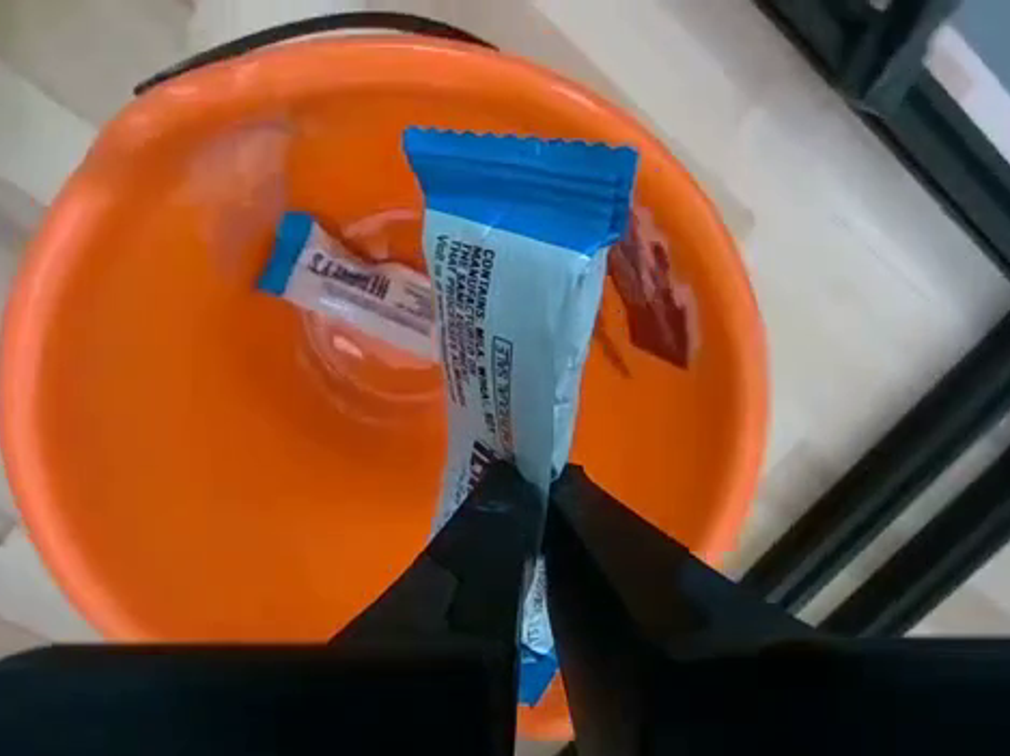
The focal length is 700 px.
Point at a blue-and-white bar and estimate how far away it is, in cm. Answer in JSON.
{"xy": [505, 324], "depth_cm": 9.8}
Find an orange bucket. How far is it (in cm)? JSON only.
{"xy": [95, 496], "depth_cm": 16.4}
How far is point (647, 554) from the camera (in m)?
0.07
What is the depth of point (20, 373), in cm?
14.2
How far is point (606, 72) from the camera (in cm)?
25.6
